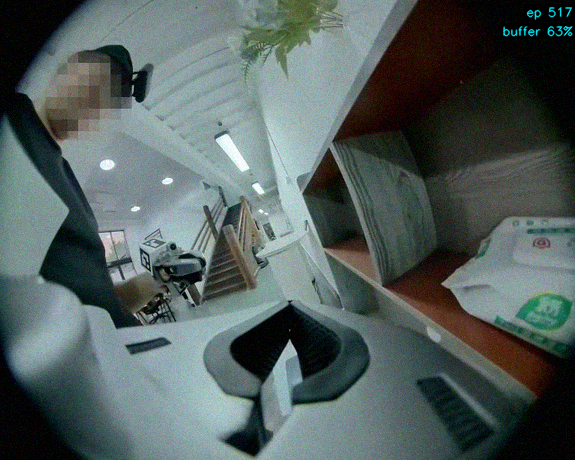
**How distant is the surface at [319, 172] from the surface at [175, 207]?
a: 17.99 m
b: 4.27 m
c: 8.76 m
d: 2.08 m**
b

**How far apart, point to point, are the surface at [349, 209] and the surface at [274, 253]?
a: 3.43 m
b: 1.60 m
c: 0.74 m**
c

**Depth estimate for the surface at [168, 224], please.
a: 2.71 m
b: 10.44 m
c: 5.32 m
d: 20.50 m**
a

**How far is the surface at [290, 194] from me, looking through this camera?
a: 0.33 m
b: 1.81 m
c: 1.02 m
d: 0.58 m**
b

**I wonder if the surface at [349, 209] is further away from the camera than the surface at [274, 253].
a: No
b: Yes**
a

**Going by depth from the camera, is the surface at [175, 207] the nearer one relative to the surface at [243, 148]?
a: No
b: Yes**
a

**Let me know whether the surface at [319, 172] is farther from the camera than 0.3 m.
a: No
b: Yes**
a

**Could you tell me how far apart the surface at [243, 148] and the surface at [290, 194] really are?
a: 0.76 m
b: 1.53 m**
b

